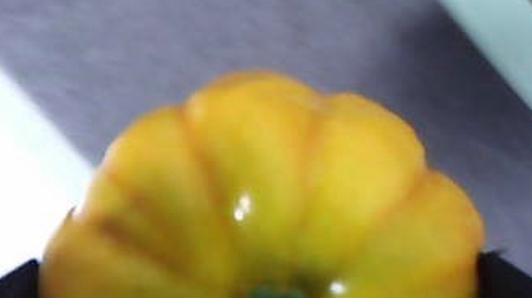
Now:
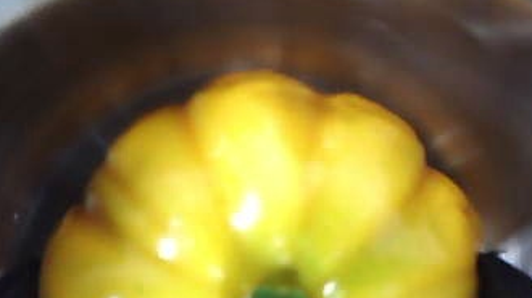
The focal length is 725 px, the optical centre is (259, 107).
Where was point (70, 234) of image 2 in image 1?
moved
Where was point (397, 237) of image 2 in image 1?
moved
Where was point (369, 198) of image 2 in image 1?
moved
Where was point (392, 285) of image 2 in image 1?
moved
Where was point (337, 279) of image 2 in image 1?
moved
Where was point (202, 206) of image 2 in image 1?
moved
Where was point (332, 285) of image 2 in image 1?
moved
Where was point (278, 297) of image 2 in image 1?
moved
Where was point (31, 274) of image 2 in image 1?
on the gripper
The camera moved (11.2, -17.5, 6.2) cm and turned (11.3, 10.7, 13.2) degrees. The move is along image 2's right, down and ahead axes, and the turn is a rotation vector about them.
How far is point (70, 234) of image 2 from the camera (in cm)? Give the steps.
In image 1: it moved, so can't triangulate
Depth ≈ 10.6 cm
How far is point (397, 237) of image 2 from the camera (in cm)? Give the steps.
In image 1: it moved, so can't triangulate
Depth ≈ 10.4 cm
